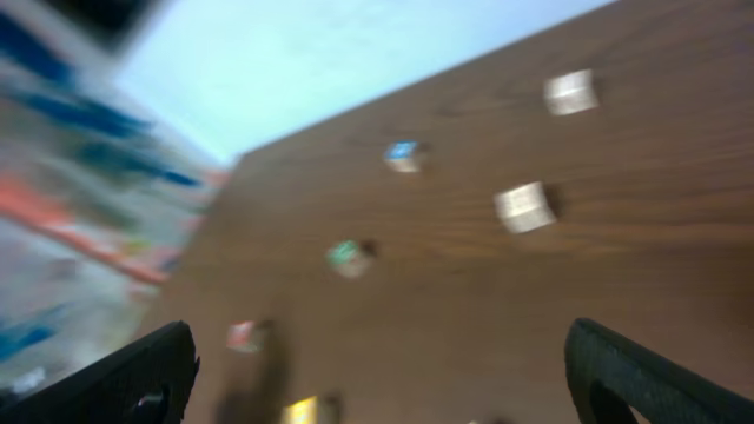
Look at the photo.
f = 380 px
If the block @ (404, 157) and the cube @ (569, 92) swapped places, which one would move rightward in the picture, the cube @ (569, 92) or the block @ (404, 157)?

The block

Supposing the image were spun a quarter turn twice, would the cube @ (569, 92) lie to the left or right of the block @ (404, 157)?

Left

